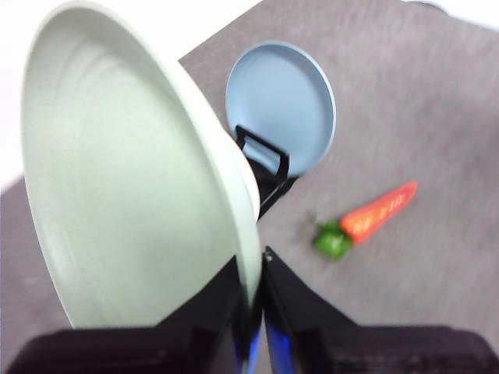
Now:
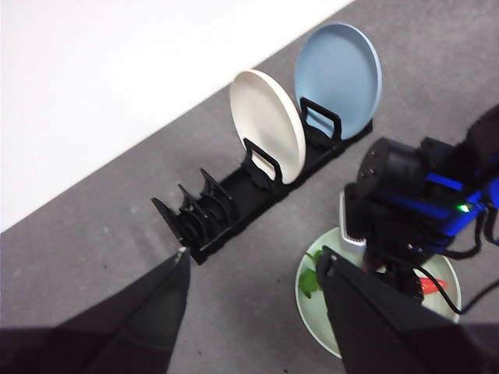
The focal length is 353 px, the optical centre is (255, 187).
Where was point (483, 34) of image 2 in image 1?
[411, 47]
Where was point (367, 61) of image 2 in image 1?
[318, 91]
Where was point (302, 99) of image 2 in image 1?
[237, 126]
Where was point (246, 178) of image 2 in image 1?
hidden
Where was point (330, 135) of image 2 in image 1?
[274, 171]
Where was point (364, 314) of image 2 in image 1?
on the gripper
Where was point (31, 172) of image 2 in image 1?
out of view
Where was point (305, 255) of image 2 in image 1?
hidden
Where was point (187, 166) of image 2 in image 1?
hidden
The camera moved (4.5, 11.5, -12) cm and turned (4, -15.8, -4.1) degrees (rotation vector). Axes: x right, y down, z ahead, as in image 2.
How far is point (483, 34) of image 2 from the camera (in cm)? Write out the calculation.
Same point in image 1: (411, 47)
Lens distortion: small
Without the rotation = (411, 47) rotated by (-4, 15.8, 4.1) degrees = (552, 69)
Disparity in x = 552 - 483 = 69 px
Pixels from centre = 552 - 255 = 297 px
Depth = (focal length · move right - pixels from centre · move ahead) / disparity = (353 · 4.5 - 297 · (-12)) / 69 = (1588.5 - (-3564)) / 69 = 5152.5 / 69 = 74.7 cm
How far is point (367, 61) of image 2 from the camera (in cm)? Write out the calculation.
Same point in image 1: (318, 91)
Lens distortion: small
Without the rotation = (318, 91) rotated by (-4, 15.8, 4.1) degrees = (431, 118)
Disparity in x = 431 - 367 = 64 px
Pixels from centre = 431 - 255 = 176 px
Depth = (focal length · move right - pixels from centre · move ahead) / disparity = (353 · 4.5 - 176 · (-12)) / 64 = (1588.5 - (-2112)) / 64 = 3700.5 / 64 = 57.8 cm
